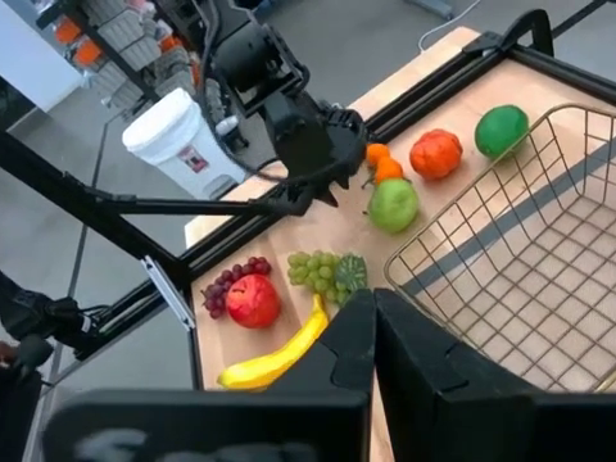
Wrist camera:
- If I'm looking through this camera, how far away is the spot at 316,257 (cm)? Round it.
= 60
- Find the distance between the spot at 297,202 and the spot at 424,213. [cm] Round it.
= 20
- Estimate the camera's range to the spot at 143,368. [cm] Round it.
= 201
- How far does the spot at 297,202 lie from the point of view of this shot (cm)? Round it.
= 54
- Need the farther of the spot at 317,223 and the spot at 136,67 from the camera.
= spot at 136,67
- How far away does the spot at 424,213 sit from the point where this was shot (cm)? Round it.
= 61
